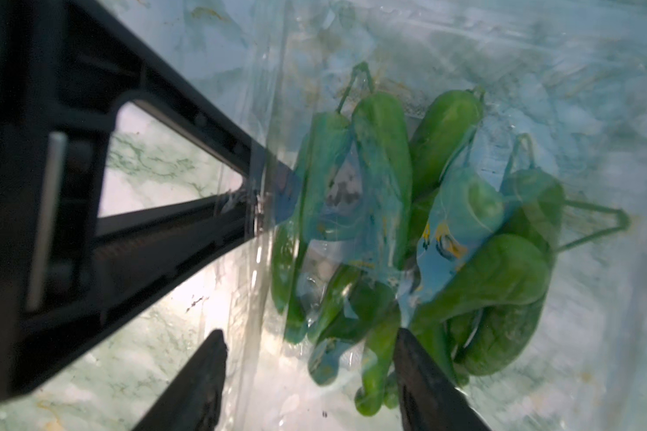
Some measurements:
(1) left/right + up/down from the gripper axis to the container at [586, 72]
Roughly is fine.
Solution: 14 cm to the right, then 7 cm up
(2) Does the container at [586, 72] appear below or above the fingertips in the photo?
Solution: above
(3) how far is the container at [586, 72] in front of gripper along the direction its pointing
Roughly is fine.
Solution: ~9 cm
